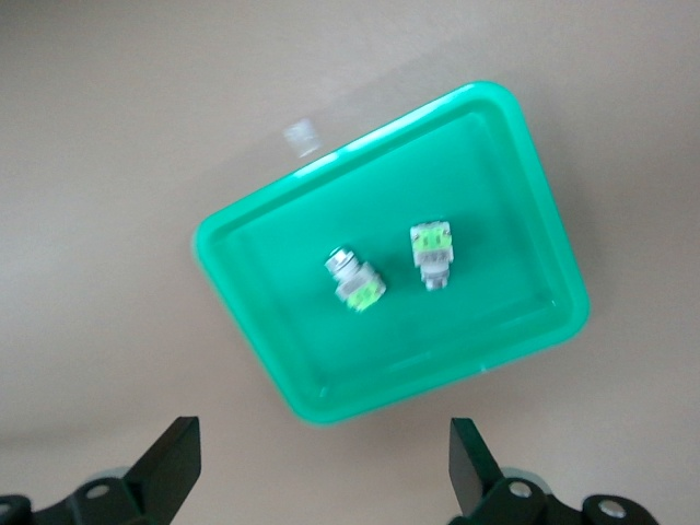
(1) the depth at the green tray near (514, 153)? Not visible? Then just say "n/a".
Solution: About 36.7 centimeters
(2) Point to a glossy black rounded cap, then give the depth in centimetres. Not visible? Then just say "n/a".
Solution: n/a
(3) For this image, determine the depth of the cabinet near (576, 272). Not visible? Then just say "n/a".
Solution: n/a
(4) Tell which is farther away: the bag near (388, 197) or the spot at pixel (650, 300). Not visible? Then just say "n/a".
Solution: n/a
